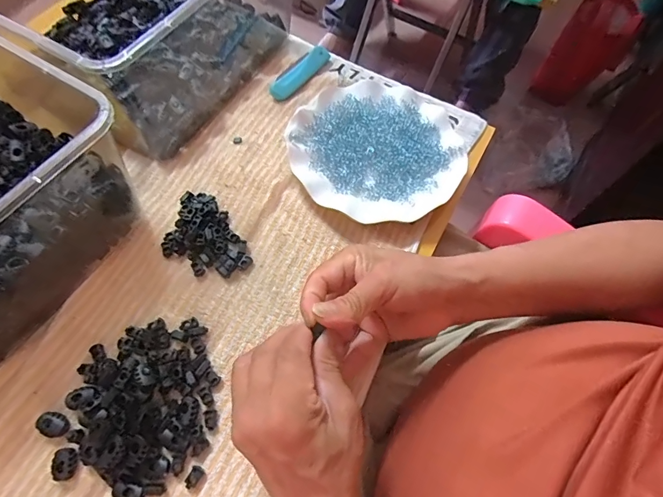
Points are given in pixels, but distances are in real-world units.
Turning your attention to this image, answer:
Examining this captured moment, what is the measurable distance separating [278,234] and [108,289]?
0.16 meters

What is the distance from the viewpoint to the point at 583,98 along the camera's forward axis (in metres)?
1.22

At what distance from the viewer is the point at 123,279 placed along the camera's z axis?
0.37m

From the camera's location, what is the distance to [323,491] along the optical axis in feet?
0.77

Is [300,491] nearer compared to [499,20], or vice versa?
[300,491]

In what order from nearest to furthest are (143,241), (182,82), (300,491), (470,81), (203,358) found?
(300,491) → (203,358) → (143,241) → (182,82) → (470,81)

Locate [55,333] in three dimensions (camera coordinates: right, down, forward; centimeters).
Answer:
(-23.8, 7.3, 34.3)

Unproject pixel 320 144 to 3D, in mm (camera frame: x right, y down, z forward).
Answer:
(-12, -112, 426)

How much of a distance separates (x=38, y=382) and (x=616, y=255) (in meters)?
0.49

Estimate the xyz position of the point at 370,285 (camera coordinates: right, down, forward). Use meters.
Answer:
(0.028, 0.026, 0.283)

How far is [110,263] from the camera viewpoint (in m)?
0.37

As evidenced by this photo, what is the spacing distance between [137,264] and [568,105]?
4.418ft

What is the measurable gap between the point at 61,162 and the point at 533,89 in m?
1.32

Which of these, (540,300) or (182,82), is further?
(182,82)

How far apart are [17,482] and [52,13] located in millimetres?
519

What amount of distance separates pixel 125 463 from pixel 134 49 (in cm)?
30.8

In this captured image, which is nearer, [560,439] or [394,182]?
[560,439]

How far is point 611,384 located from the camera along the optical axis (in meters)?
0.25

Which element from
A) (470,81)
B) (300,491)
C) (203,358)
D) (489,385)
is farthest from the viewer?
(470,81)

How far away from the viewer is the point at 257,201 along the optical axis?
1.359 ft

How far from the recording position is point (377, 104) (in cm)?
45.4

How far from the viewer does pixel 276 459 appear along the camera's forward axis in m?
0.23

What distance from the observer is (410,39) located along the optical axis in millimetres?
1290
